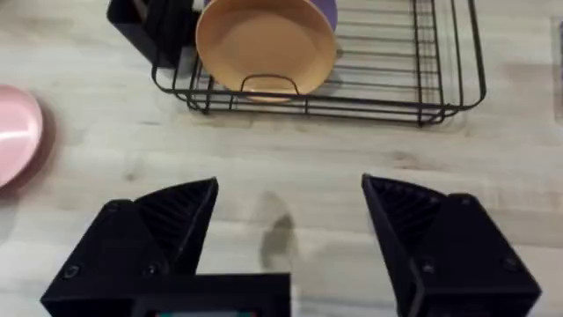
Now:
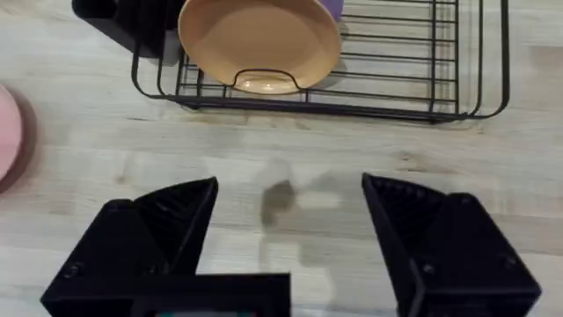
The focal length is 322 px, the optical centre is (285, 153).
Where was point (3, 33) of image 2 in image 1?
[36, 52]
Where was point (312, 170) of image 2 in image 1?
[312, 168]
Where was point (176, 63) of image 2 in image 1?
[189, 77]
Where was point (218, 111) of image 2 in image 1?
[225, 116]
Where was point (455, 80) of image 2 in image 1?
[439, 89]
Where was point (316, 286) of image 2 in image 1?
[317, 280]
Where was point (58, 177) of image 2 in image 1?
[71, 176]
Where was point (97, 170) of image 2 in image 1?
[109, 169]
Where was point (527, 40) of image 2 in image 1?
[500, 58]
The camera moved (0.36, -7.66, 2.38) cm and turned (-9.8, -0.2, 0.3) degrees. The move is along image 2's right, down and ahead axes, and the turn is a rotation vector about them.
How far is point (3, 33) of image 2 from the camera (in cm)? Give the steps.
In image 1: (36, 52)
Lens distortion: small
Without the rotation = (36, 52) rotated by (9.8, 0.2, -0.3) degrees = (19, -11)
Parallax in y = -11 - 33 = -44 px
Pixels from centre = -11 - 153 = -164 px
Depth = (focal length * move down - pixels from centre * move ahead) / parallax = (322 * (-7.66) - (-164) * 2.38) / (-44) = (-2466.52 - (-390.32)) / (-44) = -2076.2 / (-44) = 47.2 cm
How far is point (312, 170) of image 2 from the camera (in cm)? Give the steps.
In image 1: (312, 168)
Lens distortion: small
Without the rotation = (312, 168) rotated by (9.8, 0.2, -0.3) degrees = (313, 113)
Parallax in y = 113 - 170 = -57 px
Pixels from centre = 113 - 153 = -40 px
Depth = (focal length * move down - pixels from centre * move ahead) / parallax = (322 * (-7.66) - (-40) * 2.38) / (-57) = (-2466.52 - (-95.2)) / (-57) = -2371.32 / (-57) = 41.6 cm
